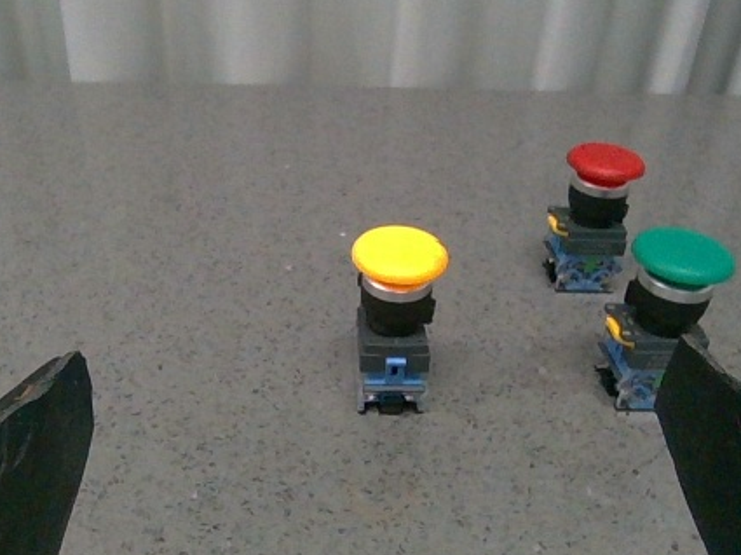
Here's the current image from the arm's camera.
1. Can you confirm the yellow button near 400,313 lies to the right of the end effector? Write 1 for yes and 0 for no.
1
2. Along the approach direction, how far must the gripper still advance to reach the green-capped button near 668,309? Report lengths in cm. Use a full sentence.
To be level with the green-capped button near 668,309, the gripper must still advance 14.3 cm.
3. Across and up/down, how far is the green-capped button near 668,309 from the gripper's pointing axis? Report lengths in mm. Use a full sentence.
The alignment correction needed for the green-capped button near 668,309 in the tool frame is 137 mm to the right and 101 mm down.
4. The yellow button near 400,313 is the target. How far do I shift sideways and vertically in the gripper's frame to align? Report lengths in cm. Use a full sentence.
The alignment correction needed for the yellow button near 400,313 in the tool frame is 2.9 cm to the right and 10.2 cm down.
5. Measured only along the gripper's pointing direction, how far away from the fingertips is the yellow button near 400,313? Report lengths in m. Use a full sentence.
The forward distance from the fingertips along the gripper's pointing direction to the yellow button near 400,313 is 0.142 m.
